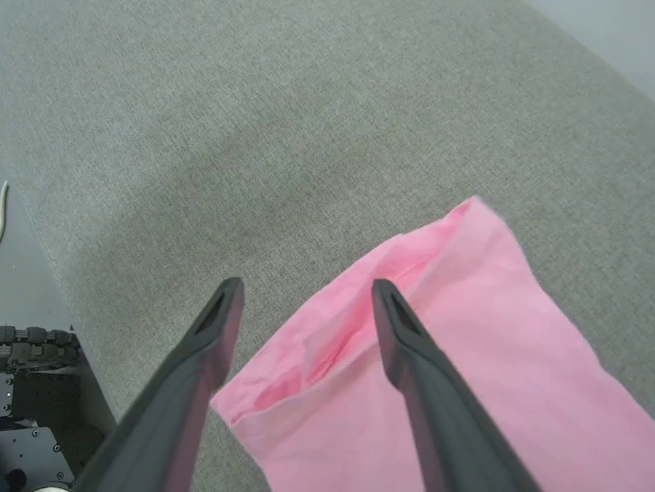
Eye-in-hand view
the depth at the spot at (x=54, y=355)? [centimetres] 41.9 centimetres.
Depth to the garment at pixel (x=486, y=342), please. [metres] 0.183 metres.
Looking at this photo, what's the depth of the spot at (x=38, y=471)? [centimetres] 35.8 centimetres.
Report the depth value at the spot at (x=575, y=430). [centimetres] 17.0 centimetres.
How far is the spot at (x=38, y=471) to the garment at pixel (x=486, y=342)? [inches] 19.8 inches.
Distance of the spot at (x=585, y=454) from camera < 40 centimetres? Yes.
